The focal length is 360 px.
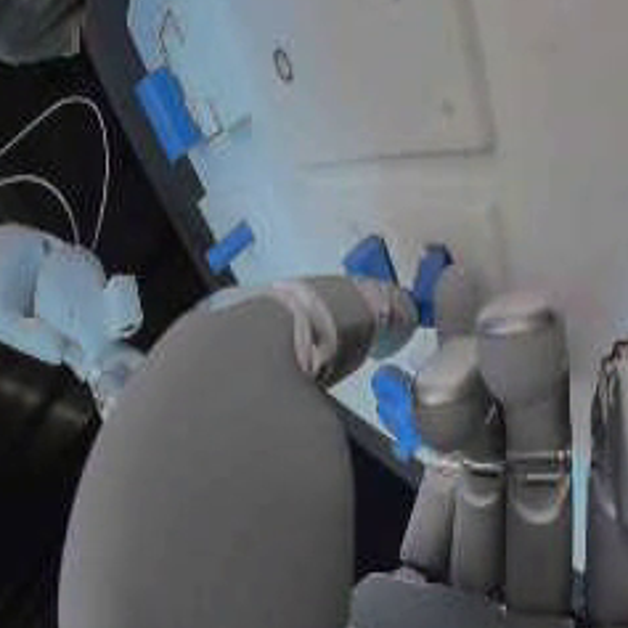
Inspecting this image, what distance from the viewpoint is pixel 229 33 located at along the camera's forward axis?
0.17 m

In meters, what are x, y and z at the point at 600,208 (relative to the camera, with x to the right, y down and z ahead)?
(0.078, -0.027, 0.077)

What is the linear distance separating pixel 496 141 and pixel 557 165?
0.02 m

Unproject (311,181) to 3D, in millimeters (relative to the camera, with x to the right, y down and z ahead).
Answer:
(-2, -58, 192)

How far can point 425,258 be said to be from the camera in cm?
13.1

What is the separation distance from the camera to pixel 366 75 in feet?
0.38

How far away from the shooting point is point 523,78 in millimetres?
79

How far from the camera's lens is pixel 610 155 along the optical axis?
0.07 metres

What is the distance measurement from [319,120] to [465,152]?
6.9 centimetres

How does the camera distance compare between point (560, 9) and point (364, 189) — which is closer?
point (560, 9)

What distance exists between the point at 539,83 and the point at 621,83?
22 mm

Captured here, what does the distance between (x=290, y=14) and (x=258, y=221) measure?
0.16 m

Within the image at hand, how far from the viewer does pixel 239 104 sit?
0.20 metres

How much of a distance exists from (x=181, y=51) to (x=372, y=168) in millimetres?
157

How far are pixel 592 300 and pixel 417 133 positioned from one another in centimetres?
7.3

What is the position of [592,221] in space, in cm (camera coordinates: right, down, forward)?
(7.8, -2.4, 8.1)

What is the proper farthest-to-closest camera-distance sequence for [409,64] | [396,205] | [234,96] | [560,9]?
[234,96] → [396,205] → [409,64] → [560,9]

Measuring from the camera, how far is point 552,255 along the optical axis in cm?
9.8

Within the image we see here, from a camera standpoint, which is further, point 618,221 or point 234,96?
point 234,96

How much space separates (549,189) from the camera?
0.290 feet

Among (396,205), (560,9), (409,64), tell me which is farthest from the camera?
(396,205)

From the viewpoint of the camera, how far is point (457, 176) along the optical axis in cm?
11.5

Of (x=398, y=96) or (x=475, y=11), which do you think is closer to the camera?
(x=475, y=11)
